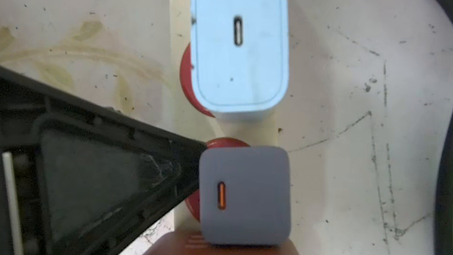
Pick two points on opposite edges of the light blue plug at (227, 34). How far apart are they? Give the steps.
Actual size: about 2.8 cm
Edges: (190, 35), (287, 34)
Apparent size = sqrt((287 - 190)^2 + (35 - 34)^2) = 97 px
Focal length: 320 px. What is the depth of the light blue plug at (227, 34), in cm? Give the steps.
Distance from the camera = focal length * actual size / apparent size = 320 * 2.8 / 97 = 9.2 cm
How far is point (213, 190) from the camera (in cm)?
9.9
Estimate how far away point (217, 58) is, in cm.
9.1
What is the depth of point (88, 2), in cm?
17.9
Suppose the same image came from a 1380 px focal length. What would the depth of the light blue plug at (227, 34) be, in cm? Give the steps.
Distance from the camera = focal length * actual size / apparent size = 1380 * 2.8 / 97 = 39.8 cm
